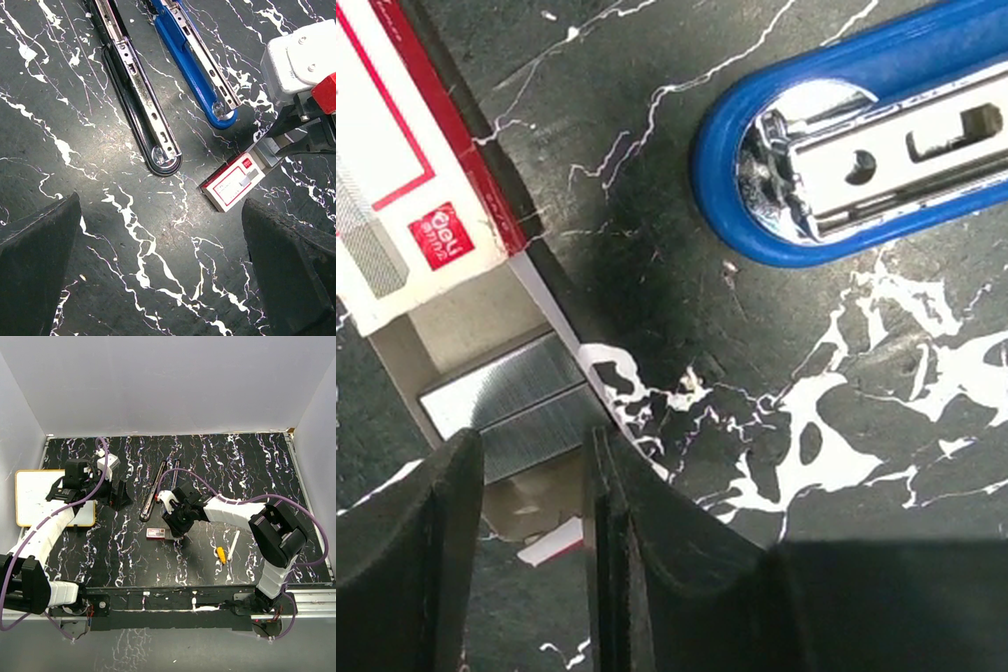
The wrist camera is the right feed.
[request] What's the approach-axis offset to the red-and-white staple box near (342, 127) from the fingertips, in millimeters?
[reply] Approx. 33 millimeters.
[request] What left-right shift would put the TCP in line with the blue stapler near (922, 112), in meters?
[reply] It's 0.059 meters right.
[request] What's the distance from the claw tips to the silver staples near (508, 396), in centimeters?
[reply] I'd put it at 1.1 centimeters.
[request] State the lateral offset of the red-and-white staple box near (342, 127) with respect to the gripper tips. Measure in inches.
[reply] 1.3 inches left or so.
